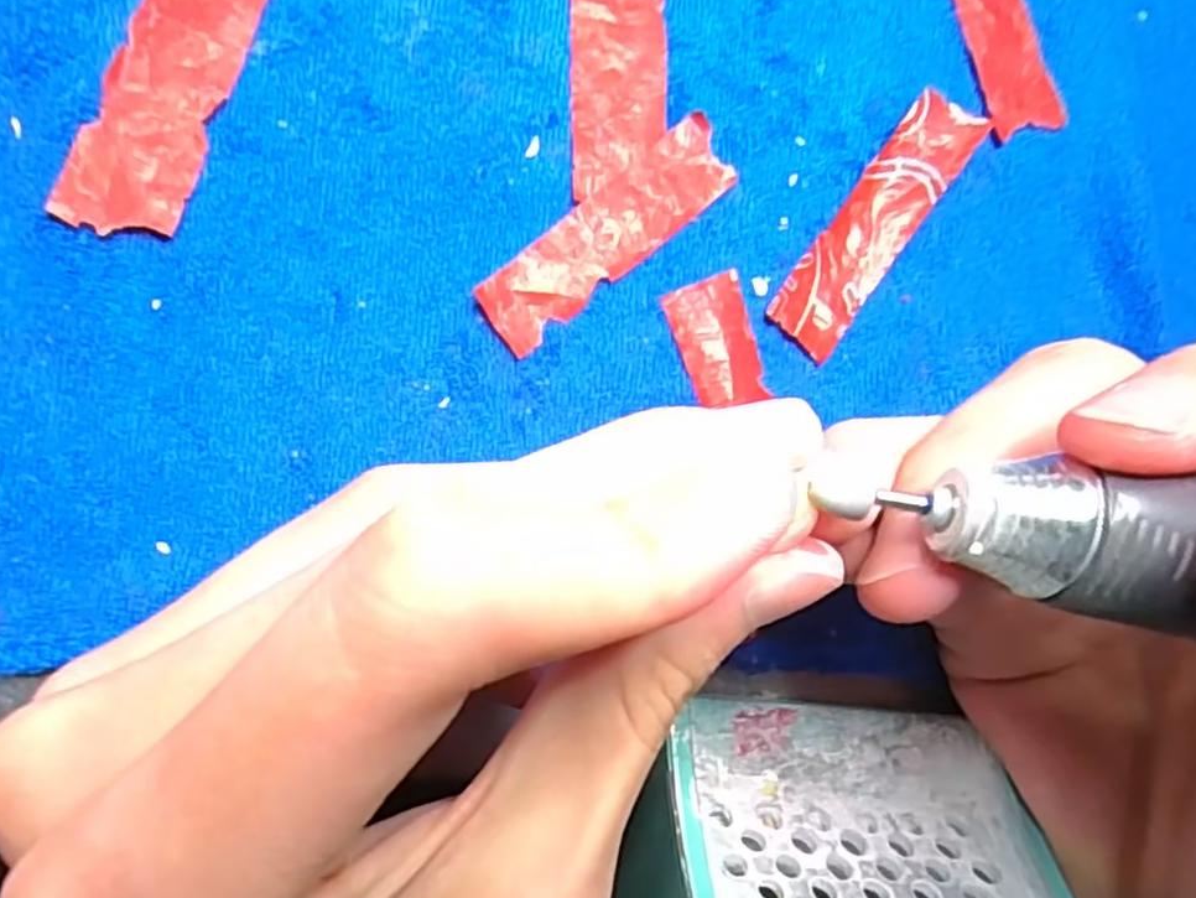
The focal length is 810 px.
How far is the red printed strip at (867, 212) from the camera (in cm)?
16.7
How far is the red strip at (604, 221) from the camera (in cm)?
15.8
